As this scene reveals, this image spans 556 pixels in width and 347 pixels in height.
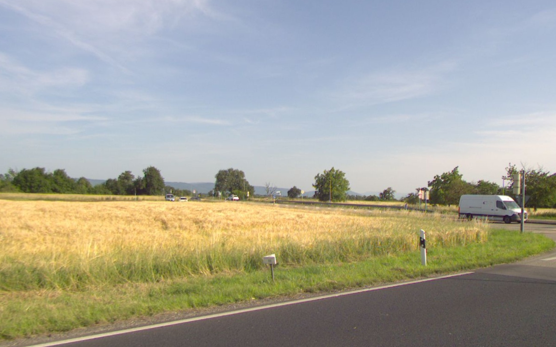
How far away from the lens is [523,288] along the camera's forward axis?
331 inches

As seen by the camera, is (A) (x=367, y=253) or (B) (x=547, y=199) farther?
(B) (x=547, y=199)

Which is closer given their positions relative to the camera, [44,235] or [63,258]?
[63,258]

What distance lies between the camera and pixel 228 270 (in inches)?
421

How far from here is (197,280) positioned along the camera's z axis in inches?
356

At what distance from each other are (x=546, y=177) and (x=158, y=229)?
71973 mm

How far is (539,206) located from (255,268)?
7403 centimetres

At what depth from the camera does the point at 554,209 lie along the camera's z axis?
5907cm

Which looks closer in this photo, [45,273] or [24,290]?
[24,290]

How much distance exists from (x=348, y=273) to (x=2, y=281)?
665 cm

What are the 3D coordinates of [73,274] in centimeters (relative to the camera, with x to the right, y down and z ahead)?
(-389, 185, 864)

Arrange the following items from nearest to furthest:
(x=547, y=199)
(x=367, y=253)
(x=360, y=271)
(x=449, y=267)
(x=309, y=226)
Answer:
(x=360, y=271) < (x=449, y=267) < (x=367, y=253) < (x=309, y=226) < (x=547, y=199)

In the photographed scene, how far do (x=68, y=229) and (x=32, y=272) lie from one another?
823 centimetres

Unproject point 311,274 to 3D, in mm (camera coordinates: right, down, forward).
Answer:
(735, 2123, 9844)

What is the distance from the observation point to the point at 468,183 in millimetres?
75199

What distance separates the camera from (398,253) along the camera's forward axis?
15128 mm

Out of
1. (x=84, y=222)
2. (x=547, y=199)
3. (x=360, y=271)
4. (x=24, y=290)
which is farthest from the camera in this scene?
(x=547, y=199)

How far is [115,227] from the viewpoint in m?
18.0

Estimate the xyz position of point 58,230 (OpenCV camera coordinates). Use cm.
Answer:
(-776, 197, 1618)

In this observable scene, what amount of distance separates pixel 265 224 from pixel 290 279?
13230 millimetres

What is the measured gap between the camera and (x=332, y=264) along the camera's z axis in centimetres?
1187

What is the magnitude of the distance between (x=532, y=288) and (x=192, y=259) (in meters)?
7.04

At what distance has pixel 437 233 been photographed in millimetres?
18013
